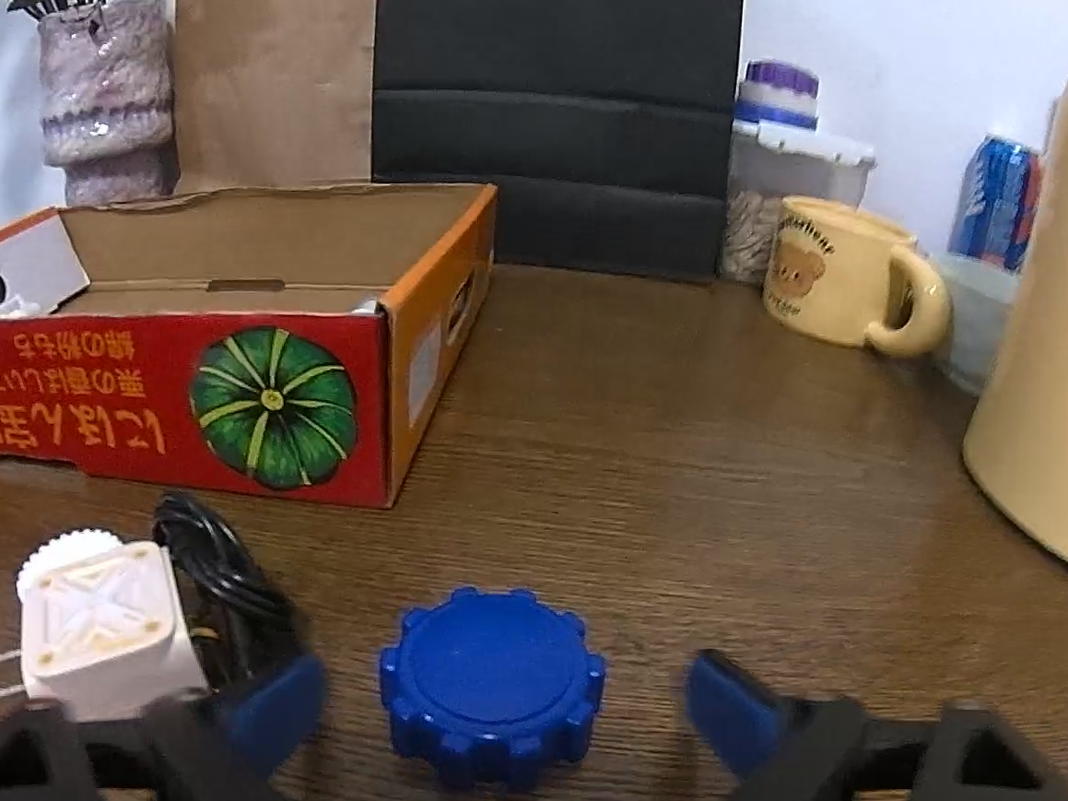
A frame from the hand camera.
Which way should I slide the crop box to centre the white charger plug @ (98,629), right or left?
Left

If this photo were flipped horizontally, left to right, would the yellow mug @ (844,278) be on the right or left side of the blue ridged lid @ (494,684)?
Left

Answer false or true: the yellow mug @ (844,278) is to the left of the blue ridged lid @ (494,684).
False

